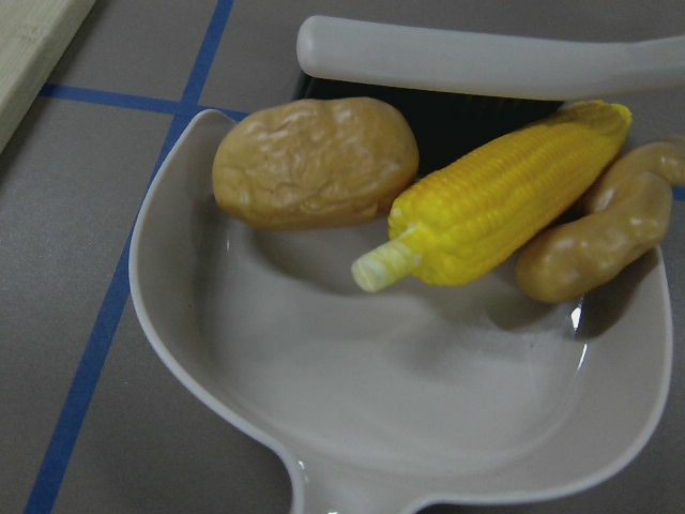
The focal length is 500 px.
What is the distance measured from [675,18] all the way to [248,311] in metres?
0.375

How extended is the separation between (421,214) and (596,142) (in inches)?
3.84

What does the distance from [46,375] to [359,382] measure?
0.135 meters

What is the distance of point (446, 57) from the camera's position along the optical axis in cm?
19.6

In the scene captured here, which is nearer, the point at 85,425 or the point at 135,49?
the point at 85,425

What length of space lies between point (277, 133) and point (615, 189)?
0.496ft

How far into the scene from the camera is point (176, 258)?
22.5cm

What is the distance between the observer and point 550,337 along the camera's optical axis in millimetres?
235

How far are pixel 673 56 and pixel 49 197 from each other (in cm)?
29.6

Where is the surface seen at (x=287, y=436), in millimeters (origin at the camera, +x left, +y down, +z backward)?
(23, 73, -206)

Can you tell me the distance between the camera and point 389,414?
8.41 inches

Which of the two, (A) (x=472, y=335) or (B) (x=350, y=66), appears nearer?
(B) (x=350, y=66)

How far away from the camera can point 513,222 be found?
0.659 feet

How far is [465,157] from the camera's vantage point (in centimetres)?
21.3

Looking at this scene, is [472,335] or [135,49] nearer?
[472,335]

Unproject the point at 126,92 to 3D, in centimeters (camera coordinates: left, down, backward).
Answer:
(12.5, -9.7, -28.8)

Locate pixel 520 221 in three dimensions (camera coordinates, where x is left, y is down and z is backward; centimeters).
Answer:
(-7.2, -1.6, -20.3)

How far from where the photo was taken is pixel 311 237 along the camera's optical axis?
251mm

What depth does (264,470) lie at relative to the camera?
0.671ft

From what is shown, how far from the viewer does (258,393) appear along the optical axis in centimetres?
21.5

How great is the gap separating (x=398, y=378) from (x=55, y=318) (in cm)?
15.8

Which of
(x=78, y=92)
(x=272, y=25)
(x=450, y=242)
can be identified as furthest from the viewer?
(x=272, y=25)

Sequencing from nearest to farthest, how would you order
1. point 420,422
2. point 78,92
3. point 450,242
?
point 450,242 → point 420,422 → point 78,92
